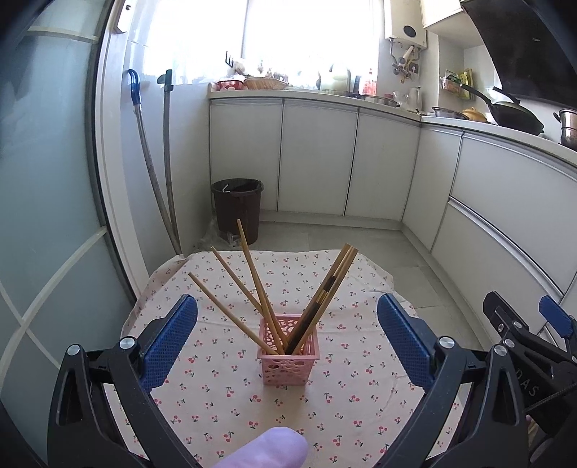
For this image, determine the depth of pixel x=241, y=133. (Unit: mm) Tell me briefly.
About 1097 millimetres.

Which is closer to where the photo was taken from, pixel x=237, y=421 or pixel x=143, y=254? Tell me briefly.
pixel x=237, y=421

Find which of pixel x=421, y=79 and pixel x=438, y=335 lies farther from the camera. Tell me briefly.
pixel x=421, y=79

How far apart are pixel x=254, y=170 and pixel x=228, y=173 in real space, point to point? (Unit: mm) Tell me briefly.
Close to 149 millimetres.

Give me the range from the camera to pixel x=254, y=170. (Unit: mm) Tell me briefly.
1201 millimetres or so.

